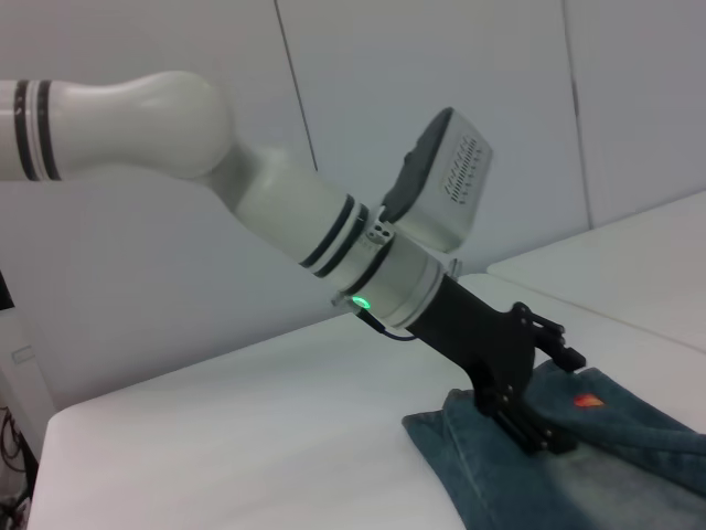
Determine whether the point at (428,187) is located at a distance greater than 0.3 meters from the camera. Reply YES or NO.
=> YES
Determine whether the point at (355,289) is located at a distance greater than 0.7 meters from the camera. Reply YES or NO.
=> NO
Determine whether the point at (23,428) is located at a distance greater than 1.1 meters from the camera. Reply YES or NO.
=> YES
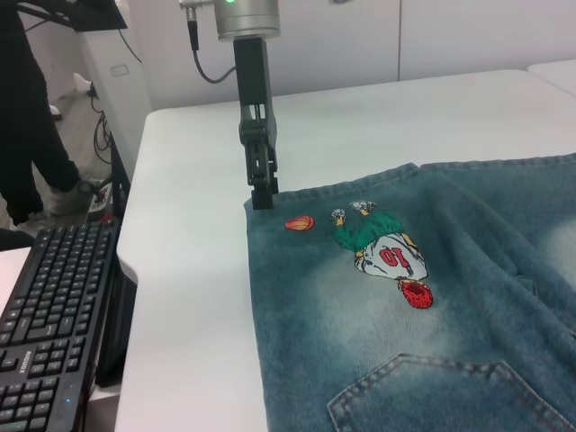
Determine whether the point at (542,24) is located at a distance greater than 1.9 meters from the camera. Reply YES or NO.
=> NO
Determine whether the point at (230,284) is located at a distance greater than 0.22 meters from the camera. Reply YES or NO.
=> YES
Determine whether the point at (109,202) is located at a distance greater than 5 meters from the camera. Reply YES or NO.
=> NO
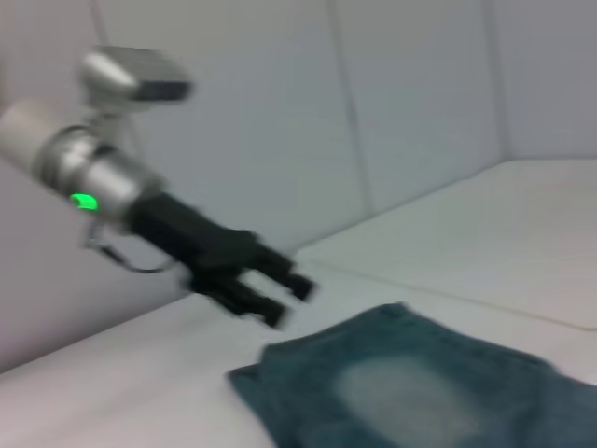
Determine whether the point at (94,301) is located at a distance greater than 0.4 meters from the camera. Reply YES or NO.
=> YES
Determine whether the point at (562,336) is located at a distance greater than 0.8 meters from the camera. Reply YES or NO.
=> NO
Determine whether the point at (17,262) is located at a distance greater than 0.4 meters from the camera. Reply YES or NO.
=> YES
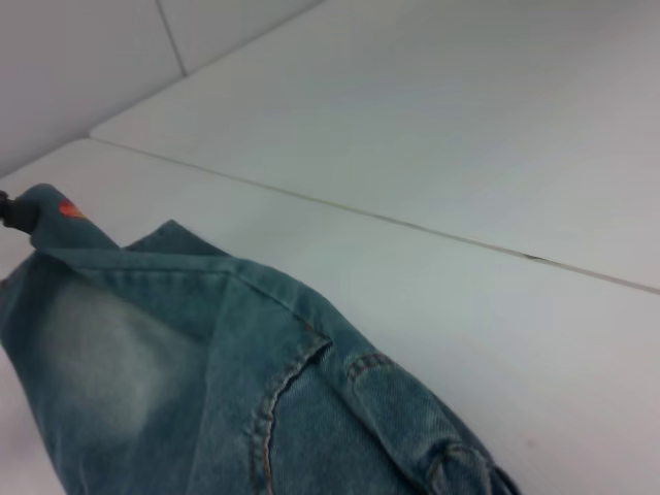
Determine whether the point at (393,103) is located at a distance greater than 0.6 meters from the camera. Reply YES or NO.
=> YES
Determine whether the point at (215,409) is located at a distance greater than 0.3 meters from the camera. Reply YES or NO.
=> YES
Determine whether the point at (397,18) is located at a distance greater than 0.5 meters from the camera. Reply YES or NO.
=> YES
